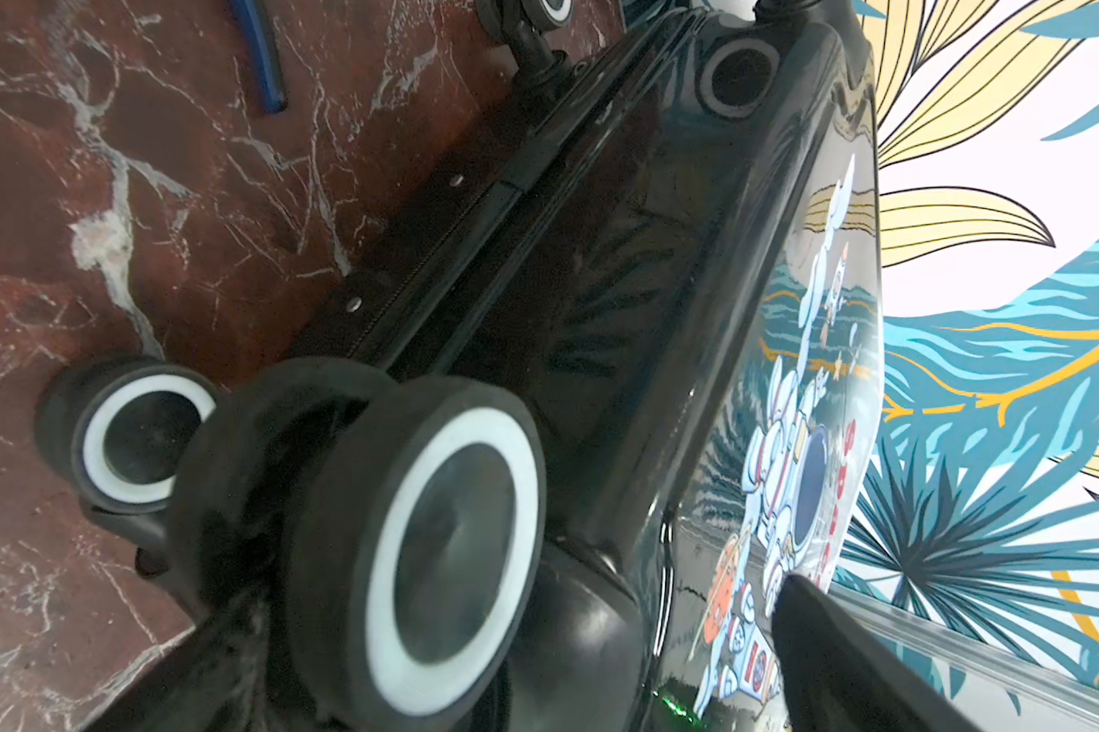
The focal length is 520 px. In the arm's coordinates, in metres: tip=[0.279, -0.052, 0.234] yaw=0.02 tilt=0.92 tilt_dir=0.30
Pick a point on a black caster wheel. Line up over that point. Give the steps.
Black caster wheel: pixel (120, 413)
Going straight down, the gripper lands at: (167, 367)
Error right in the image: about -0.017 m
Error up in the image: about -0.012 m
Image right, in the arm's axes = (cos(yaw), sin(yaw)) = (cos(0.02), sin(0.02)) = (1.000, 0.020)
Image up, in the arm's axes = (-sin(yaw), cos(yaw)) = (-0.020, 1.000)
Move = error right * image right + error up * image up = -0.017 * (1.000, 0.020) + (-0.012) * (-0.020, 1.000) = (-0.017, -0.012) m
Target = tip + move = (0.279, -0.052) + (-0.017, -0.012) = (0.262, -0.064) m
Distance to move = sqrt((-0.017)^2 + (-0.012)^2) = 0.021 m
Lined up to begin with (within 0.02 m)? 0.021 >= 0.02, so no
